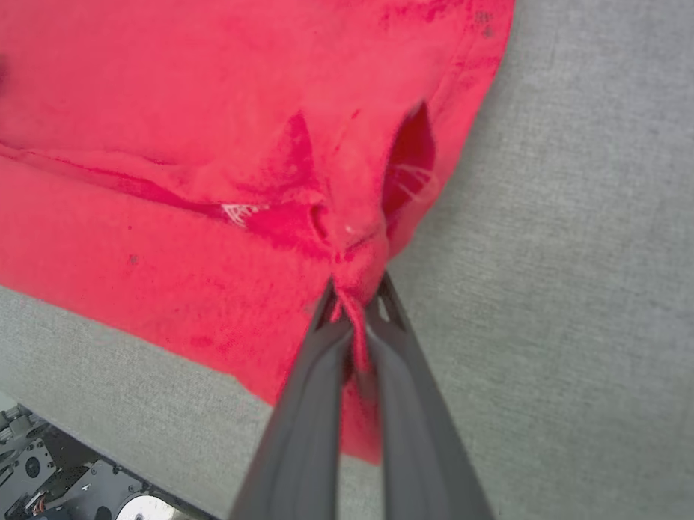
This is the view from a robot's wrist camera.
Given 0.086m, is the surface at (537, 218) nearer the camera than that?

no

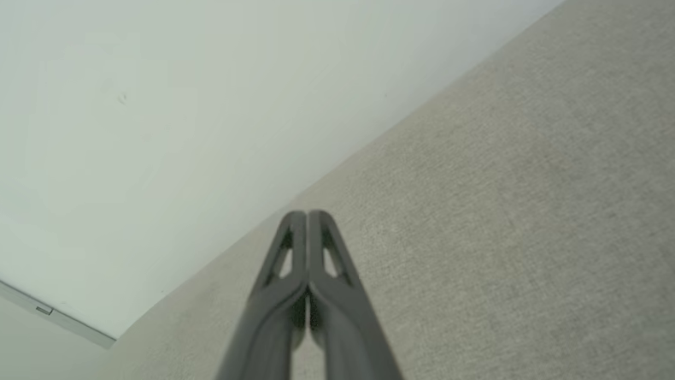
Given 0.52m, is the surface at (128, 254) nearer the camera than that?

no

